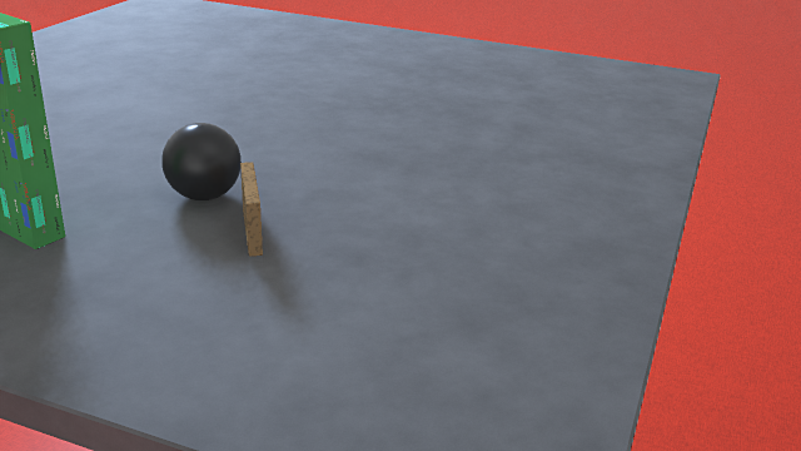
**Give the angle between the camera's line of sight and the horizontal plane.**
about 28 degrees

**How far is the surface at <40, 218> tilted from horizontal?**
about 90 degrees

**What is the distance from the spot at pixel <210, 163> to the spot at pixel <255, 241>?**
about 10 centimetres

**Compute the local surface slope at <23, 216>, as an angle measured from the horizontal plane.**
about 89 degrees

